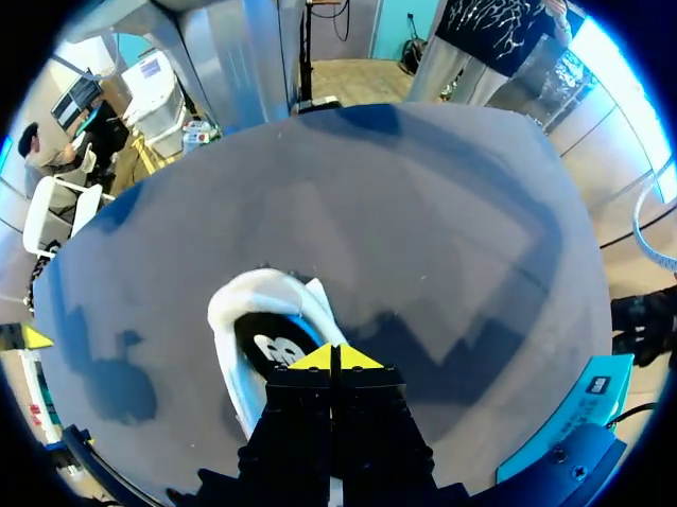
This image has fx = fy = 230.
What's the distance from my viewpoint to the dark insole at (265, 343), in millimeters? 133 mm
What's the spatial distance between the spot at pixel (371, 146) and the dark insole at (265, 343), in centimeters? 26.8 cm
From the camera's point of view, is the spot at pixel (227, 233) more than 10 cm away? yep
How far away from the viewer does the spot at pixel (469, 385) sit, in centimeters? 20.1 cm
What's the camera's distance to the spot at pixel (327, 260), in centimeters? 23.3 cm
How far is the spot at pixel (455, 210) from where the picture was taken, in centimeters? 26.2 cm
